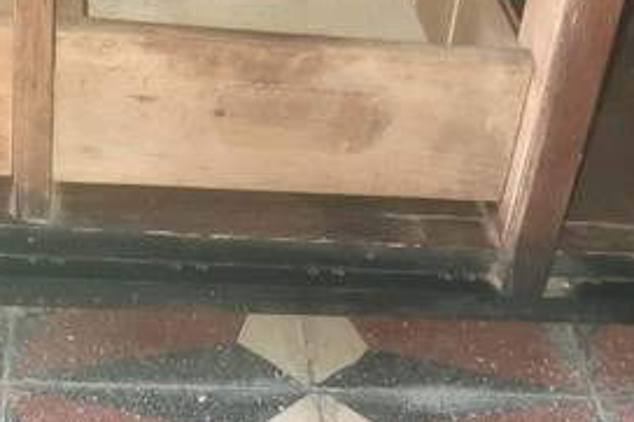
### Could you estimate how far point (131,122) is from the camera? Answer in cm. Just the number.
131

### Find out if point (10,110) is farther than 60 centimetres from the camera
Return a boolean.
True

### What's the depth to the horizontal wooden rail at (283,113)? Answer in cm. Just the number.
132

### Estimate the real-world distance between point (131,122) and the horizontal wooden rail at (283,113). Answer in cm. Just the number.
10

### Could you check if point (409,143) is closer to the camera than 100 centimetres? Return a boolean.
False

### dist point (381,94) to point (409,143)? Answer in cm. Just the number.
5

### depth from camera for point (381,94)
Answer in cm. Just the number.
133

